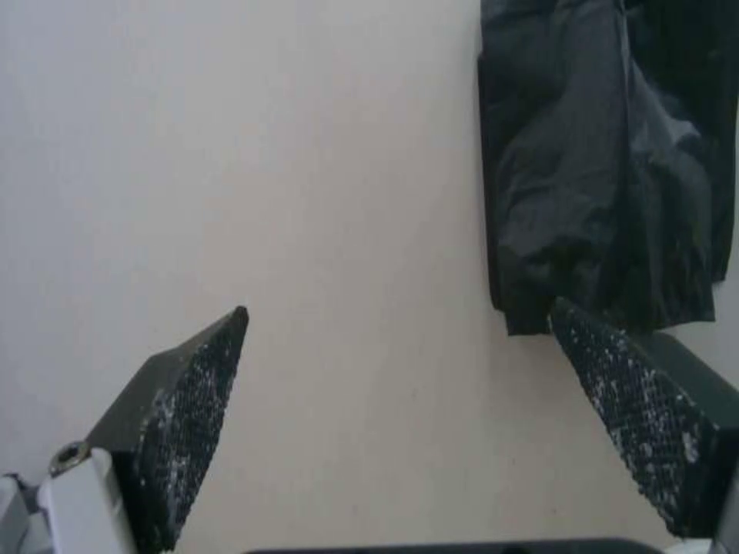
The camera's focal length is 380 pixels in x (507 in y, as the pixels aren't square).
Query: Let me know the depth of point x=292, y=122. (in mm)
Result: 386
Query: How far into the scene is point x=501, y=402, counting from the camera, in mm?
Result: 506
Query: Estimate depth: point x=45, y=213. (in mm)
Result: 406
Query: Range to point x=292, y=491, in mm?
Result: 522
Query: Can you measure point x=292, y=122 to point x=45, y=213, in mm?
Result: 284
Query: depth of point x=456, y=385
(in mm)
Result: 496
